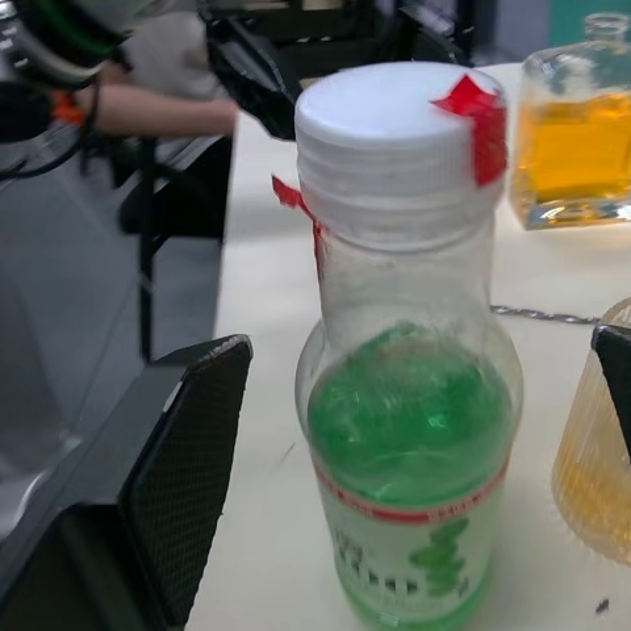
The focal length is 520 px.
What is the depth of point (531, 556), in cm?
21.7
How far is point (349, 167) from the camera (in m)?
0.08
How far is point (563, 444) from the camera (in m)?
0.23
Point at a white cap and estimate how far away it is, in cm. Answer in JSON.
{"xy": [384, 157], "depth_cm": 7.6}
